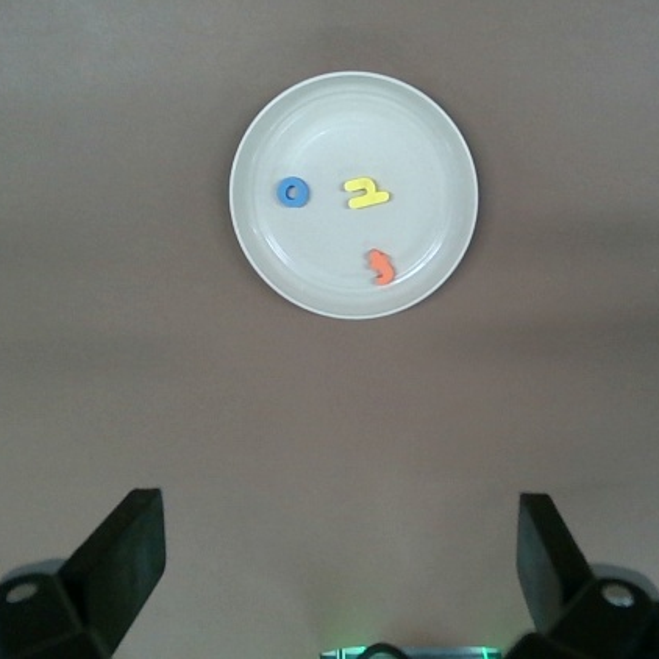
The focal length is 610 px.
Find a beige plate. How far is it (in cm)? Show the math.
Position in the image: (353, 121)
Endpoints: (228, 195), (478, 195)
Size in the image = 478 − 228 = 250 px
True size ≈ 20.0 cm
Depth = focal length × true size / size in the image = 610 × 20.0 / 250 = 48.8 cm
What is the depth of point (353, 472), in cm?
58.6
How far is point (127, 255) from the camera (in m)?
0.52
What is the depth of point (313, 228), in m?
0.51
